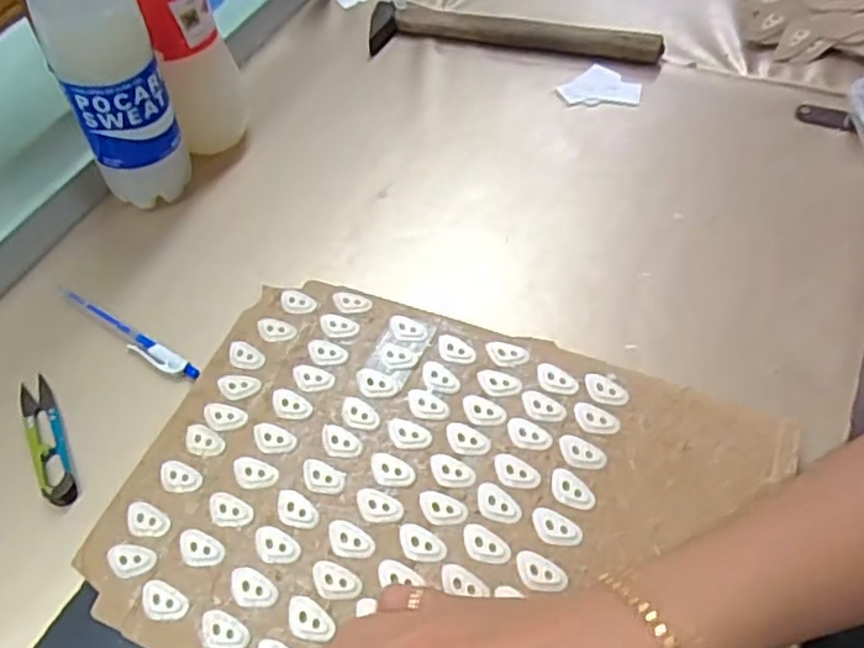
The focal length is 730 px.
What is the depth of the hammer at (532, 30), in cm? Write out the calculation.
Edges: (369, 27), (662, 40)
True size across the view ~ 26.0 cm
Size in pixels = sqrt((662 - 369)**2 + (40 - 27)**2) = 293 px
Depth = focal length * true size / size in pixels = 730 * 26.0 / 293 = 64.8 cm
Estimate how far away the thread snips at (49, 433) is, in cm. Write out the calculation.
Edges: (36, 377), (69, 506)
True size across the view ~ 8.1 cm
Size in pixels = sqrt((69 - 36)**2 + (506 - 377)**2) = 133 px
Depth = focal length * true size / size in pixels = 730 * 8.1 / 133 = 44.5 cm
